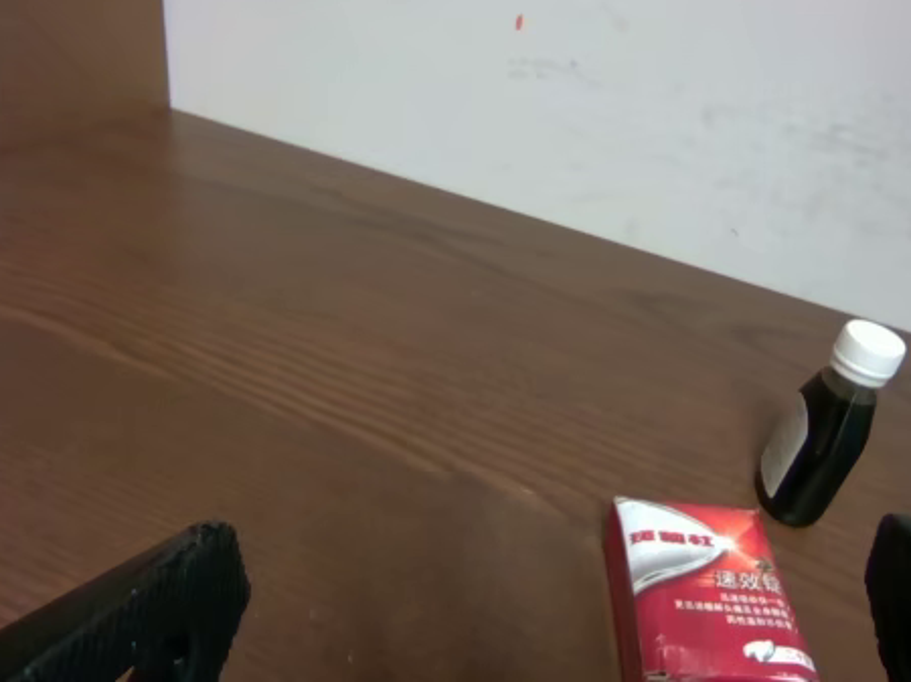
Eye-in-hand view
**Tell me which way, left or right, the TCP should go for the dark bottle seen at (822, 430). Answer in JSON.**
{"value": "right"}

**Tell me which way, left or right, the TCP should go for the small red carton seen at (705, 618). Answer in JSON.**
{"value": "right"}

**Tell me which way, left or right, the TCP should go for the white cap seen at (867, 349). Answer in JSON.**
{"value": "right"}

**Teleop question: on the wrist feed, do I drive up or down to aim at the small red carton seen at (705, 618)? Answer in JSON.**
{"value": "down"}

